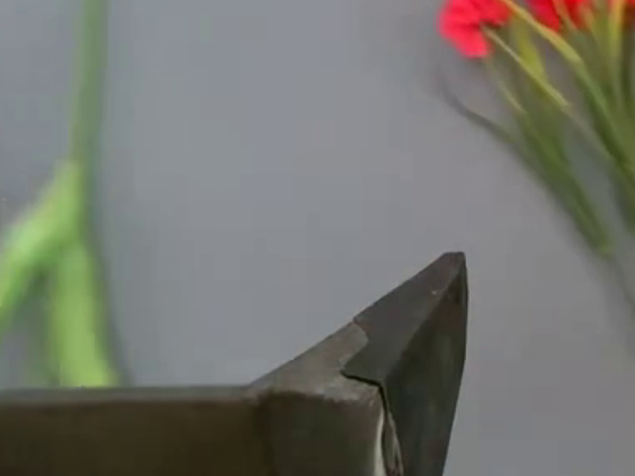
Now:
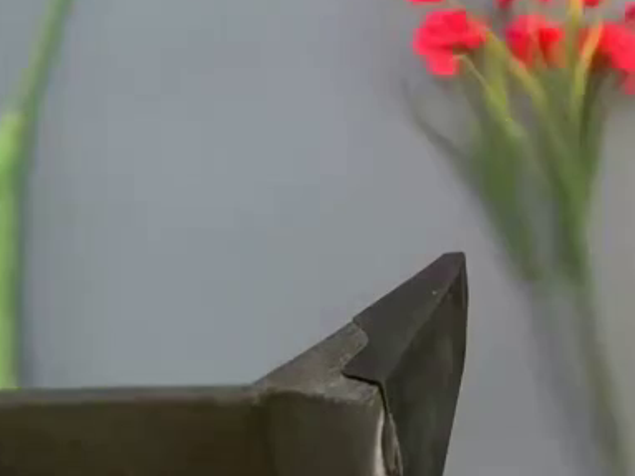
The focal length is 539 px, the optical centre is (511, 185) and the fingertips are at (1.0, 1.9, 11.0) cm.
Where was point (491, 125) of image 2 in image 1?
[530, 98]
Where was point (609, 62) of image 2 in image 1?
out of view
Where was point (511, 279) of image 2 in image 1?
[579, 250]
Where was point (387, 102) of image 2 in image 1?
[422, 92]
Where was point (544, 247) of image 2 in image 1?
[608, 214]
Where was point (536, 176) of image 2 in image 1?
[586, 142]
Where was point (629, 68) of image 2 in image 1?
out of view
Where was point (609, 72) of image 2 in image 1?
out of view
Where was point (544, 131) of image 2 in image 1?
[586, 95]
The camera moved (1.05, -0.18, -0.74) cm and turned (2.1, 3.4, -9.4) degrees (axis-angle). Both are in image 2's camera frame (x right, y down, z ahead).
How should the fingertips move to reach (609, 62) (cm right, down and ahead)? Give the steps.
Match in image 1: out of view, so can't triangulate
Depth by eye ≈ 29.9 cm
Right of the camera = (x - centre x) × depth / focal length = (609 - 511) × 29.9 / 539 = 5.4 cm
Down from the camera = (y - centre y) × depth / focal length = (62 - 185) × 29.9 / 539 = -6.8 cm
From the fingertips = (right, down, depth) - fingertips = (5.4, -6.8, 29.9) - (1.0, 1.9, 11.0) = (4.4, -8.7, 18.9) cm
Between the fingers? no
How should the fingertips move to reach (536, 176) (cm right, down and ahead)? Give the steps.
Match in image 1: (586, 142)
Lens distortion: small
Corrected for the turn = (586, 142) rotated by (-2.1, -3.4, 9.4) degrees = (558, 172)
Disparity in x = 558 - 536 = 22 px
Pixels from centre = 558 - 511 = 47 px
Depth = (focal length × move right - pixels from centre × move ahead) / disparity = (539 × 1.05 - 47 × (-0.74)) / 22 = (565.95 - (-34.78)) / 22 = 600.73 / 22 = 27.3 cm
Right of the camera = (x - centre x) × depth / focal length = (536 - 511) × 27.3 / 539 = 1.3 cm
Down from the camera = (y - centre y) × depth / focal length = (176 - 185) × 27.3 / 539 = -0.5 cm
From the fingertips = (right, down, depth) - fingertips = (1.3, -0.5, 27.3) - (1.0, 1.9, 11.0) = (0.3, -2.4, 16.3) cm
Between the fingers? no
